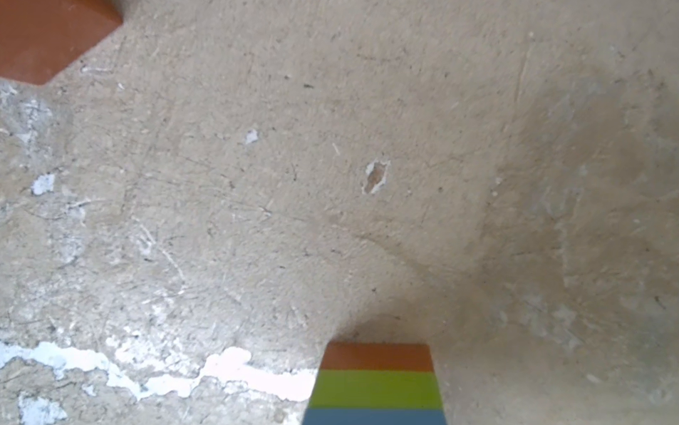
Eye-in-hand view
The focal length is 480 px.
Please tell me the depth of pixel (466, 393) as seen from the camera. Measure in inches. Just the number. 5.7
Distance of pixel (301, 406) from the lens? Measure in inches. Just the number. 5.9
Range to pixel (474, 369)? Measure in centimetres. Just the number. 14.4
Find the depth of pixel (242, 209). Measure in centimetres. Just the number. 14.6
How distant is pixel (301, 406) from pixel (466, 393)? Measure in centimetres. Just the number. 5.2
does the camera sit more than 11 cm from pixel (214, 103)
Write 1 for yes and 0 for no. 1
